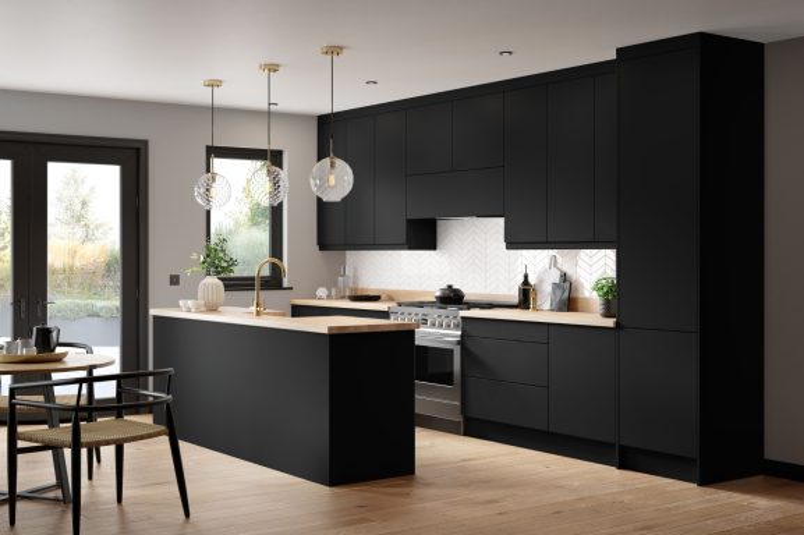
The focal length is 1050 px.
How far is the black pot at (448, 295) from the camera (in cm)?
777.0
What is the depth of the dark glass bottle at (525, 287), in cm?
739.8
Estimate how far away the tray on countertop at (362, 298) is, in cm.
875.4
